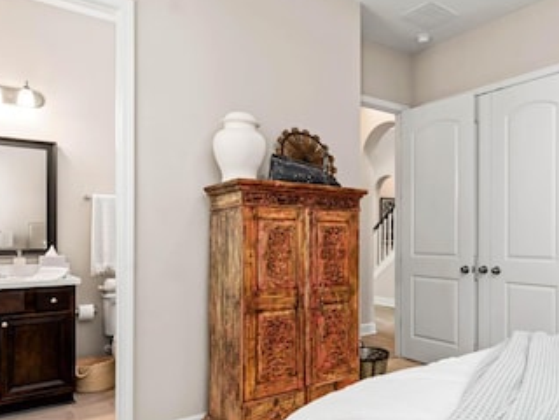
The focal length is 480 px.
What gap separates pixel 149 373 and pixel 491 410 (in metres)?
2.09

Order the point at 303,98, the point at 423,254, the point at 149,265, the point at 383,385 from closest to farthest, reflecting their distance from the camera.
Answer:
the point at 383,385 → the point at 149,265 → the point at 303,98 → the point at 423,254

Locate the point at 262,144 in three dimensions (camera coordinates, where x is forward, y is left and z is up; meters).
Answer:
(2.79, 0.07, 0.36)

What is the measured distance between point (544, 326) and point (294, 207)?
2.03m

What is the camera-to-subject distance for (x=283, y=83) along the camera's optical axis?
3.29 m

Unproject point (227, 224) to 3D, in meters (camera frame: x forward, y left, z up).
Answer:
(2.70, 0.26, -0.09)

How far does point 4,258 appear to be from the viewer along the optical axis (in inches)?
157

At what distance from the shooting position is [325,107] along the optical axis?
11.4ft

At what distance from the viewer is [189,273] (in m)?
2.88

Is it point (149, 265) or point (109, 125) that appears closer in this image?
point (149, 265)

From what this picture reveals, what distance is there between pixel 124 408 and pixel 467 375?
1926 mm

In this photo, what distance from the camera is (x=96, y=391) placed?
12.4 ft

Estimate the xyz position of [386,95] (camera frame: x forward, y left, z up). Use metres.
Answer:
(4.36, -1.00, 1.03)

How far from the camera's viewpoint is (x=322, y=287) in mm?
2742

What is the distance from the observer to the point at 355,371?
283cm

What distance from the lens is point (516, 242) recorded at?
3351 mm

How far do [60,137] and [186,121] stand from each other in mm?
1772

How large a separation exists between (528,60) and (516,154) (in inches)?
28.0

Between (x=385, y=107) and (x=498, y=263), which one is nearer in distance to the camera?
(x=498, y=263)

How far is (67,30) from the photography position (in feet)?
14.4

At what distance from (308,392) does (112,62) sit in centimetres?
335

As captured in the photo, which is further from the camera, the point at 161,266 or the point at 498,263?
the point at 498,263

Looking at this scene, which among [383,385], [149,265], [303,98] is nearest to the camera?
[383,385]
